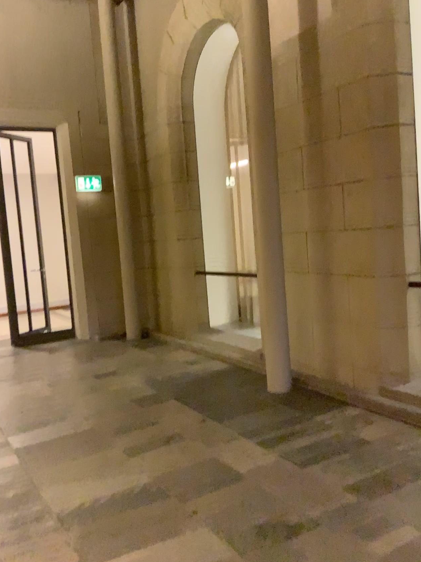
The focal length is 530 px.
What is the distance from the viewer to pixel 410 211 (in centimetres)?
420

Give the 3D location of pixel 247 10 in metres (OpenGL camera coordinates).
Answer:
(0.30, 2.24, -4.39)

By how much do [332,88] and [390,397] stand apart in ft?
8.35

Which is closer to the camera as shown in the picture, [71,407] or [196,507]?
[196,507]

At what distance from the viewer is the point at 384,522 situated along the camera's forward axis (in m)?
2.61

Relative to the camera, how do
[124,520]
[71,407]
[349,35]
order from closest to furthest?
1. [124,520]
2. [349,35]
3. [71,407]

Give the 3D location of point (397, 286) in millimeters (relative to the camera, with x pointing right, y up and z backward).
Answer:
(1487, -46, -4265)

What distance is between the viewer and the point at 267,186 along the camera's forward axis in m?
4.56

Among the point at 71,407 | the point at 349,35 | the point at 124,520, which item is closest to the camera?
the point at 124,520

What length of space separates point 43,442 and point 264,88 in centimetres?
333

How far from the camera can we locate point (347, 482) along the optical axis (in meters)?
3.03

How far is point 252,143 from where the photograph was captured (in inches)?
177

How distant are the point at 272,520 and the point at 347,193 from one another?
2.72 metres

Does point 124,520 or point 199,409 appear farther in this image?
point 199,409

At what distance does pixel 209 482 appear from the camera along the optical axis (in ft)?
10.3

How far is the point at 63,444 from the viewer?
12.7ft

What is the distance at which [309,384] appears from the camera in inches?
198

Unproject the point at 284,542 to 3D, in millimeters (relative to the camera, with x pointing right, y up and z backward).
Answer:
(341, -1203, -2488)

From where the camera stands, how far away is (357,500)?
2833 mm

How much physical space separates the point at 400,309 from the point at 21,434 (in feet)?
10.2

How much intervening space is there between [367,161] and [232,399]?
227 cm

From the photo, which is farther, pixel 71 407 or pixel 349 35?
pixel 71 407

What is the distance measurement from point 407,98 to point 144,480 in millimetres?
3401
